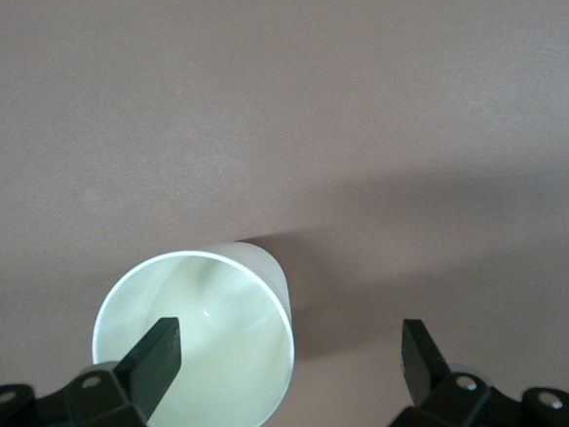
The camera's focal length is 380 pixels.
- what's the side-to-side gap from the fingers to the white cup at (226, 291)
- 4.2 cm left
- how much further forward from the gripper tips to the white cup at (226, 291)
- ~5.8 cm
- Report the white cup at (226, 291)'s offset above or below the gripper's aim line in the tool frame.
- 0.2 cm up
